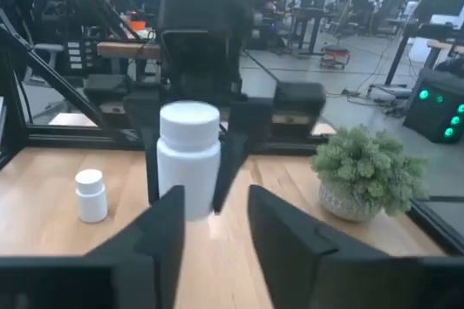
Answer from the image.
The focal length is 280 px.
- If a pointer landed on the plant when it was meant for the white bottle cap at column 190, row 118, which direction would correct it, right or left? Format: JSON
- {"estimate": "left"}
- If a depth image from this camera shows near things brighter, would the plant appear brighter than the white bottle cap at column 190, row 118? Format: JSON
- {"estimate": "no"}
- Scanning the image like a line of Arabic text, which would you come to first, the plant or the white bottle cap at column 190, row 118? Format: JSON
- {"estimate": "the plant"}
